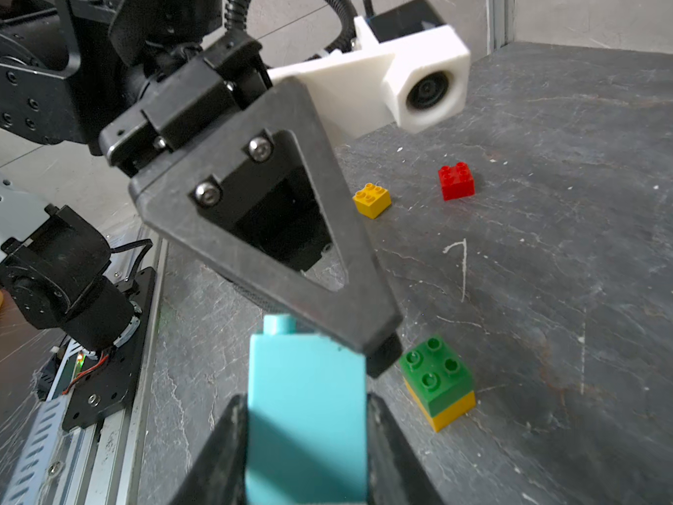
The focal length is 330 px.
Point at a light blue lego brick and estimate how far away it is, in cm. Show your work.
Location: (308, 374)
Edge pixels: (249, 411), (366, 411)
Apparent size = 366 - 249 = 117 px
Actual size ≈ 2.9 cm
Distance from the camera = focal length · actual size / apparent size = 330 · 2.9 / 117 = 8.2 cm
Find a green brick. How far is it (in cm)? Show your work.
Location: (436, 374)
Edge pixels: (413, 389), (459, 358)
Apparent size = √((459 - 413)² + (389 - 358)²) = 55 px
Actual size ≈ 3.3 cm
Distance from the camera = focal length · actual size / apparent size = 330 · 3.3 / 55 = 19.8 cm
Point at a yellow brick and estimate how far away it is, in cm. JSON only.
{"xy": [371, 199], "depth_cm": 38.4}
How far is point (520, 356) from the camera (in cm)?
22.6
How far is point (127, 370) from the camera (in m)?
0.336
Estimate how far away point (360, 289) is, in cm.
8.7
